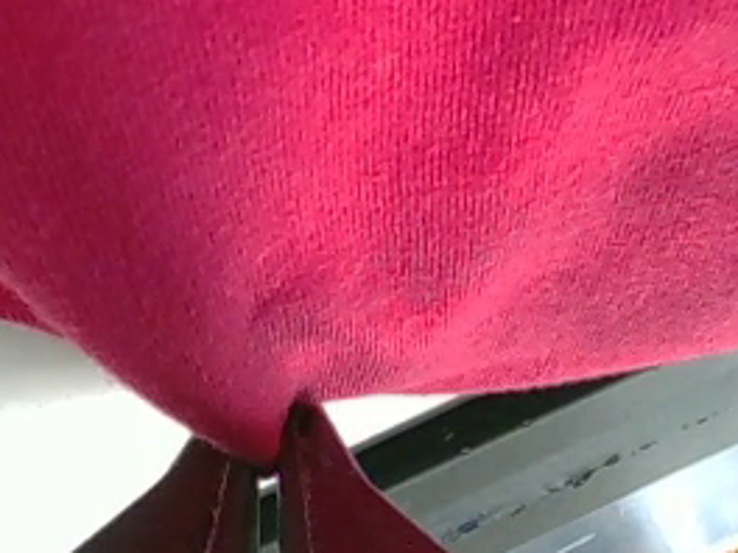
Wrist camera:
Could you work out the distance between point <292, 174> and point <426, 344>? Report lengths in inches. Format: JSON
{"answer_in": 1.8}
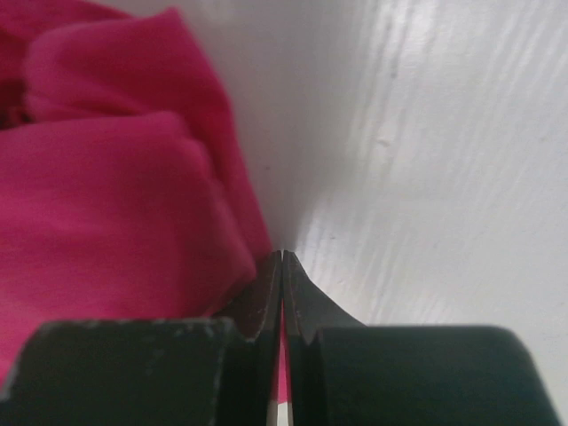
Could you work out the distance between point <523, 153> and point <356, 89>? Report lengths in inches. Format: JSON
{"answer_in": 2.5}
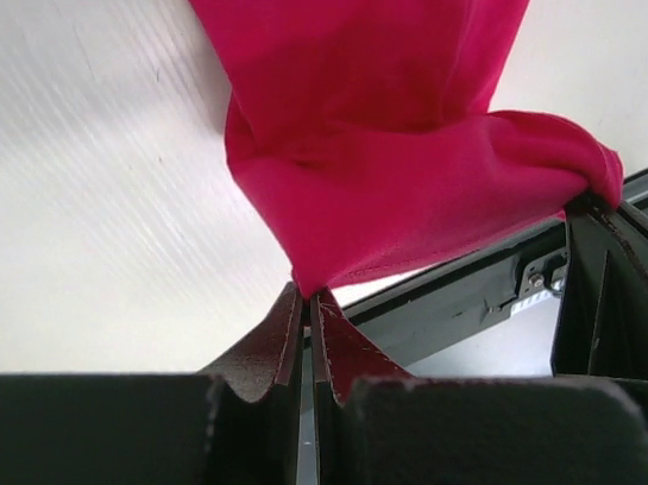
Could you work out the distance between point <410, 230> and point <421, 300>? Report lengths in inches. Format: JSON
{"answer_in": 11.3}
